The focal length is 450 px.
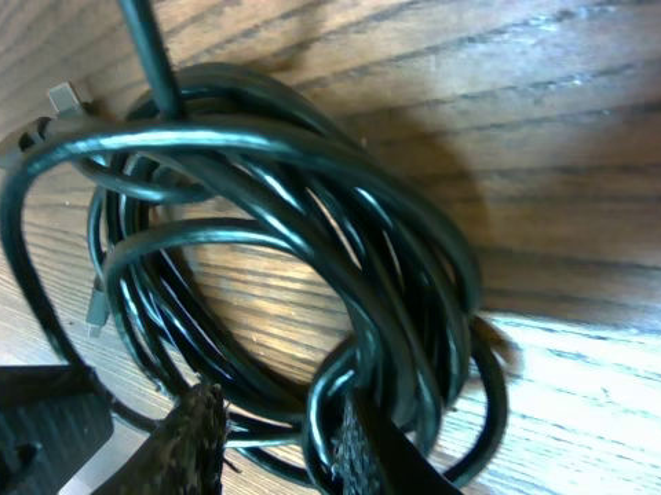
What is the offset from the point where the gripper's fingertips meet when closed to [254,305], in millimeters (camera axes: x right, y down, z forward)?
(-15, -16, 43)

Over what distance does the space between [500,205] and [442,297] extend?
0.020 m

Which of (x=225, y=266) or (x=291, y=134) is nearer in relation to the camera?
(x=291, y=134)

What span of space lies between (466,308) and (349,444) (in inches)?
1.36

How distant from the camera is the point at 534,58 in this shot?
2.88 inches

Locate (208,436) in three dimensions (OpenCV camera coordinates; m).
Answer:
(-0.022, 0.035, 0.080)

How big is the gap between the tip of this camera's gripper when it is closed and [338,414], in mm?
22

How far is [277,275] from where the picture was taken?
12.6 cm

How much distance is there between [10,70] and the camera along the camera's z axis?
14.9cm

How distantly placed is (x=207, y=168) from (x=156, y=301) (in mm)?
73

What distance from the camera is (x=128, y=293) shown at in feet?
0.416

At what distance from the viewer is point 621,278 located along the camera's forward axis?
82 millimetres

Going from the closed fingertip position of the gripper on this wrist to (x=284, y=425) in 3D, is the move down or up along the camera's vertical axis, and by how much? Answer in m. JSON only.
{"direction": "down", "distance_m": 0.021}

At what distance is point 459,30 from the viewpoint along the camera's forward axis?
0.250 ft

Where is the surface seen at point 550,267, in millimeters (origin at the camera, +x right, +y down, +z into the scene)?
(40, 4, 87)

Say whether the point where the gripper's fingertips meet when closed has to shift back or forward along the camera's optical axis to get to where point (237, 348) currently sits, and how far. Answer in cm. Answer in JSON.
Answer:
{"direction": "forward", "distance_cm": 5.0}

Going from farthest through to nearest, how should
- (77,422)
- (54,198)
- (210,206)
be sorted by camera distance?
1. (54,198)
2. (210,206)
3. (77,422)

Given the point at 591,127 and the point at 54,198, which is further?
the point at 54,198

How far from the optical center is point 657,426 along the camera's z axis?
0.091 meters

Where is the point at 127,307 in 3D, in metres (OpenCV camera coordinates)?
(-0.061, 0.018, 0.128)

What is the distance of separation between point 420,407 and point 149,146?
2.91 inches

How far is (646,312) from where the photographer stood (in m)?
0.082

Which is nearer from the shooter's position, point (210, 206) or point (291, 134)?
point (291, 134)

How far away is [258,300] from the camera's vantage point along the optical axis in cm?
13.5

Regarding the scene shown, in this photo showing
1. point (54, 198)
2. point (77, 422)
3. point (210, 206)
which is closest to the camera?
point (77, 422)
